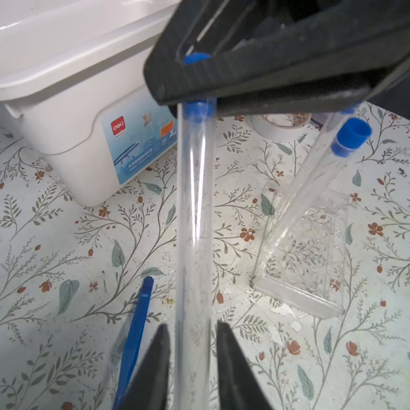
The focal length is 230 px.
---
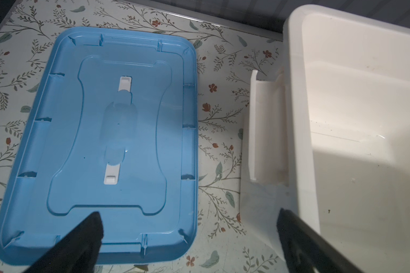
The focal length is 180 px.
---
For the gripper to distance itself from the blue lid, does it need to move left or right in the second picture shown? right
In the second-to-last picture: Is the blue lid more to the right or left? right
